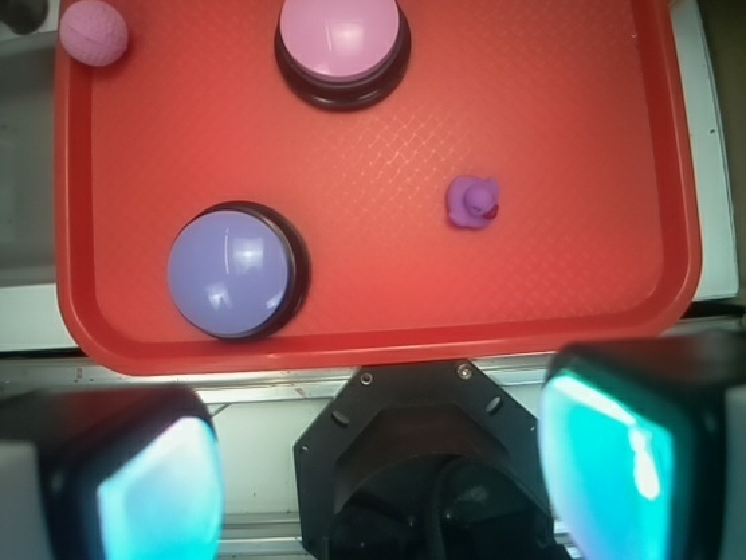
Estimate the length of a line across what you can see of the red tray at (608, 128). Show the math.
Actual span ~ 40.7 cm
Edges: (55, 153), (686, 130)
Span in the image = sqrt((686 - 55)**2 + (153 - 130)**2) = 631 px
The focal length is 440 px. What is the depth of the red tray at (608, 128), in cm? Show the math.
Distance from the camera = focal length * actual span / span in the image = 440 * 40.7 / 631 = 28.4 cm
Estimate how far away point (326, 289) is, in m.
0.279
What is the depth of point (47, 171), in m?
0.287
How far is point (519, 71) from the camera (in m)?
0.289
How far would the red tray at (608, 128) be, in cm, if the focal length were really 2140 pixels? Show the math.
Distance from the camera = focal length * actual span / span in the image = 2140 * 40.7 / 631 = 138.0 cm
